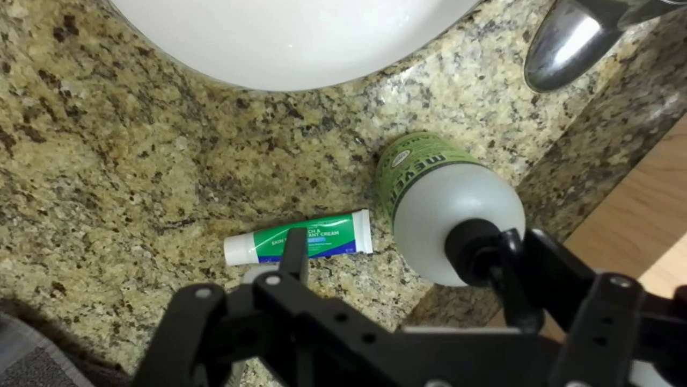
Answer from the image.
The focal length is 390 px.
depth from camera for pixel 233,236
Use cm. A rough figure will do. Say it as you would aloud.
thirty-one centimetres
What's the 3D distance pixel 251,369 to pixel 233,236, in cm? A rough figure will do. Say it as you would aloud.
fifteen centimetres
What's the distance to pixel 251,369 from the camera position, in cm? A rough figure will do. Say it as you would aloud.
thirty-seven centimetres
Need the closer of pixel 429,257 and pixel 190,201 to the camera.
pixel 429,257
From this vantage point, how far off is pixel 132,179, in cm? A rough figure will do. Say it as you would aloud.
thirty centimetres
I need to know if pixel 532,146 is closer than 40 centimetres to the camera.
yes
